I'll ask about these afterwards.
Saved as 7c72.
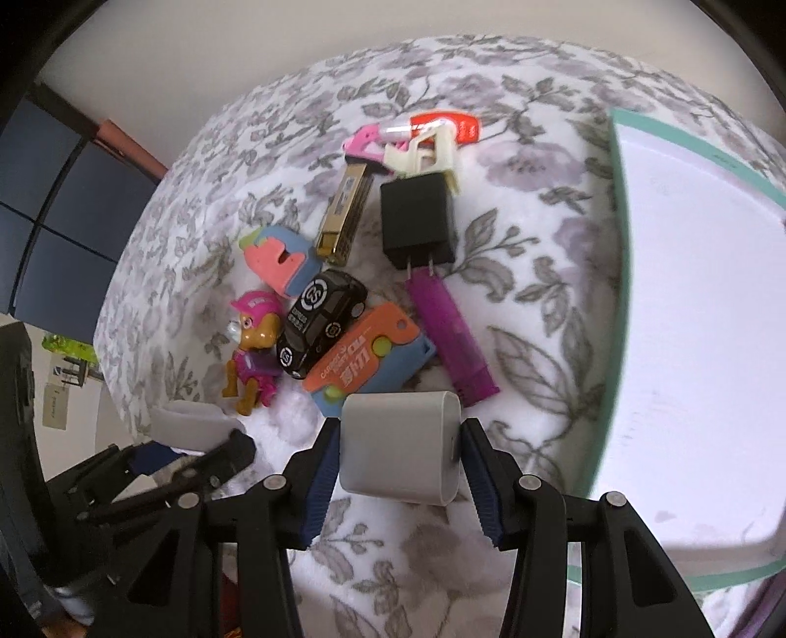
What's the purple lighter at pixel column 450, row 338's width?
Close to 2.0 cm.
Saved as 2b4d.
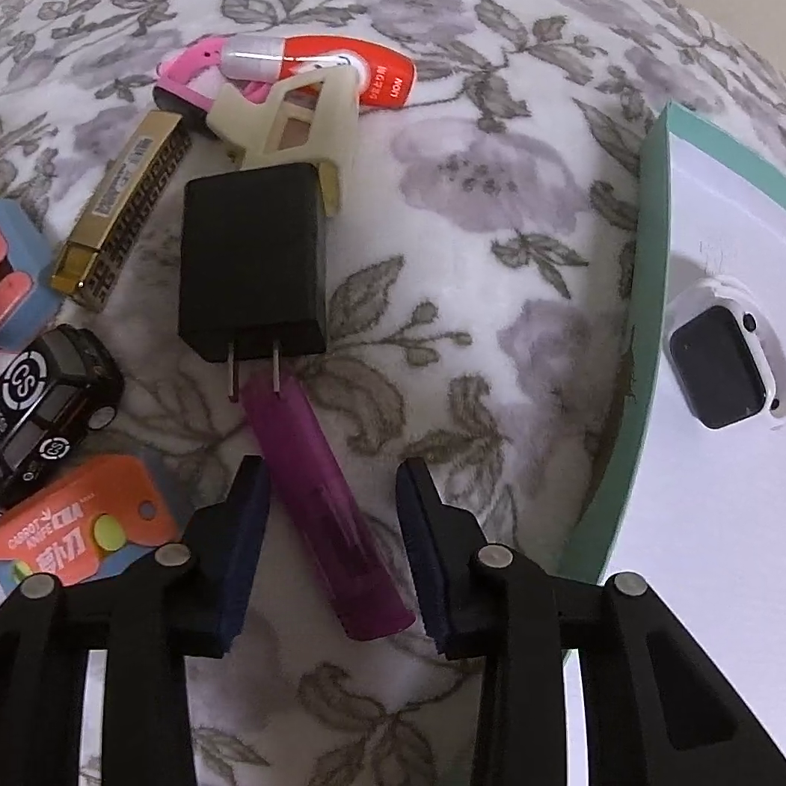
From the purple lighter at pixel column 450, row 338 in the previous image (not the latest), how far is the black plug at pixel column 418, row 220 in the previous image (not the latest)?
Approximately 6.7 cm.
